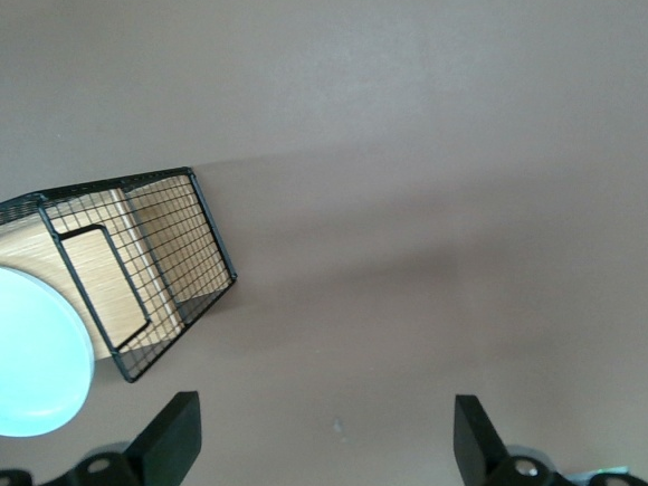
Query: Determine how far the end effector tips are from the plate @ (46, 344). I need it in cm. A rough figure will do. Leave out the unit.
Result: 40
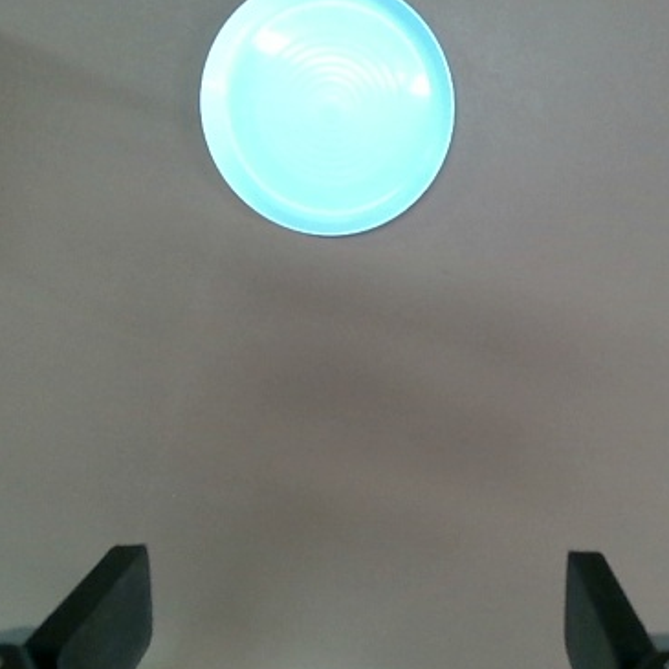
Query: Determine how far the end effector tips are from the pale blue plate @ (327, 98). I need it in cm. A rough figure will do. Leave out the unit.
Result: 43
